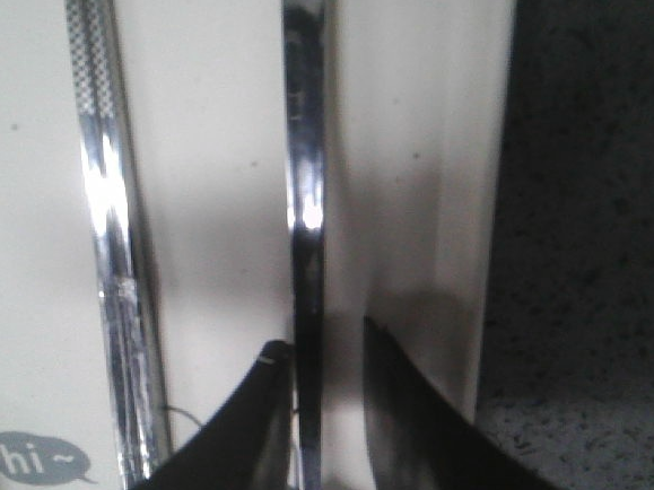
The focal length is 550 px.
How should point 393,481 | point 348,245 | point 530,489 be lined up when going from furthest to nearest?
1. point 348,245
2. point 393,481
3. point 530,489

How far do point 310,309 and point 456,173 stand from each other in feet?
0.142

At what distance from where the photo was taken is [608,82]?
10.2 cm

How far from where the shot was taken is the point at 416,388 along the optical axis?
9.1 centimetres

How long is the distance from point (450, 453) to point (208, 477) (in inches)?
1.21

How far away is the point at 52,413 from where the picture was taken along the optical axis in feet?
0.482

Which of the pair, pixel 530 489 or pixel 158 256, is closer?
pixel 530 489

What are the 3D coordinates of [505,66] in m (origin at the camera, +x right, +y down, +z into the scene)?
(0.033, -0.033, 0.103)

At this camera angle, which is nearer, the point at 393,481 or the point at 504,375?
the point at 393,481

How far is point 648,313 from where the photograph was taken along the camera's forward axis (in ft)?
0.386

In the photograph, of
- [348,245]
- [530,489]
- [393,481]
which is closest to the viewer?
[530,489]

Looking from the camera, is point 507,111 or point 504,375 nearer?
point 507,111

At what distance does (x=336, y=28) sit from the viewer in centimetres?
10.2

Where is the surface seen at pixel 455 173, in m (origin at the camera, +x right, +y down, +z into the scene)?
(0.025, -0.014, 0.108)

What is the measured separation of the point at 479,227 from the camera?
0.114 meters

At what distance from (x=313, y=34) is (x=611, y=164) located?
62 millimetres

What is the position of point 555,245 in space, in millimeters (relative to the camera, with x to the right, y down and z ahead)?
(46, 0, 115)

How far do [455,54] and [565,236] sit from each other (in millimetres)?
43

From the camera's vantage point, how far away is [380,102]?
107mm

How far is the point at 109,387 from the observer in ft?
0.462

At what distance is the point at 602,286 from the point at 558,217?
0.71 inches

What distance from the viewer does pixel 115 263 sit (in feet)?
0.416

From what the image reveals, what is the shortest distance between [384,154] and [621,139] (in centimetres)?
4.4
